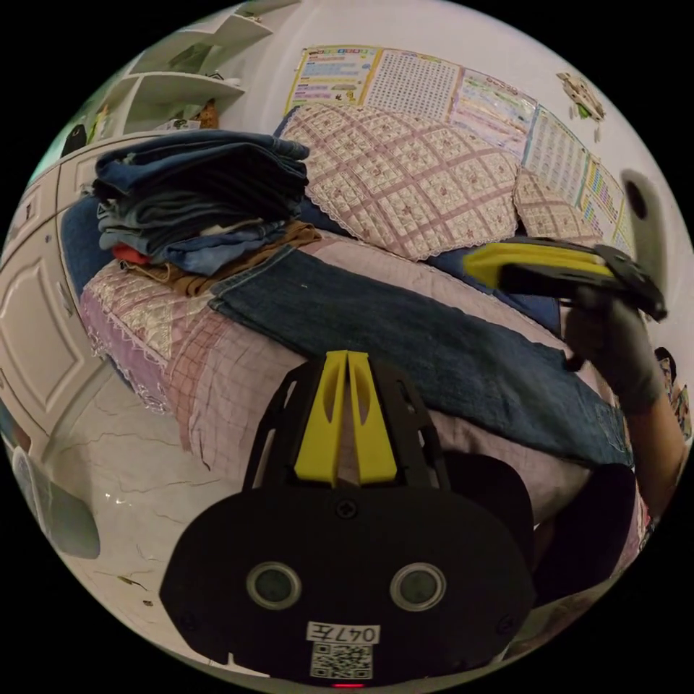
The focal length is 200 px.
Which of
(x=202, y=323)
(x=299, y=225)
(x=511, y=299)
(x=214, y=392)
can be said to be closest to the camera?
(x=214, y=392)

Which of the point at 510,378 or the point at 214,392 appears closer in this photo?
the point at 214,392

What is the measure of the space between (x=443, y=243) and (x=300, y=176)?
0.830 metres

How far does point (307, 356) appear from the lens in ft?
1.317

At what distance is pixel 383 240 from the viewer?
3.501 ft

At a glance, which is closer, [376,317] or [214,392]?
[214,392]

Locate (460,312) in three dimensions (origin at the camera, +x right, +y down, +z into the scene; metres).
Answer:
(0.409, -0.148, 0.670)

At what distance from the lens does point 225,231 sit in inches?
20.92

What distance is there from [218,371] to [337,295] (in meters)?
0.358

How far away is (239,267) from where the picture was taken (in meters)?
0.581

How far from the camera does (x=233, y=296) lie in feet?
1.377

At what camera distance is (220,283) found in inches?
16.21

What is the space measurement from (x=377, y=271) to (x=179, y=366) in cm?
75.3

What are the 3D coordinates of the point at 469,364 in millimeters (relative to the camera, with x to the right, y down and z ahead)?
(309, 29, 469)

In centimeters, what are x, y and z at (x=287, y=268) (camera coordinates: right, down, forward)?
(-19.1, -26.3, 58.4)

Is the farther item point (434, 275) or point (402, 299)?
point (434, 275)

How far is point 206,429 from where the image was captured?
32.4 centimetres

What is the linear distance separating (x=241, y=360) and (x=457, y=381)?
1.489 ft

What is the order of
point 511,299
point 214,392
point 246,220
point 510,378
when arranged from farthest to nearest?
1. point 511,299
2. point 246,220
3. point 510,378
4. point 214,392

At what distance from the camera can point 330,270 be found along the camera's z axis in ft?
2.131

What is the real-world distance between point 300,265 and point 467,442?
0.661 metres

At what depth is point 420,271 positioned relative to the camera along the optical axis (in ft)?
3.188

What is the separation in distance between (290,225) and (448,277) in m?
0.926
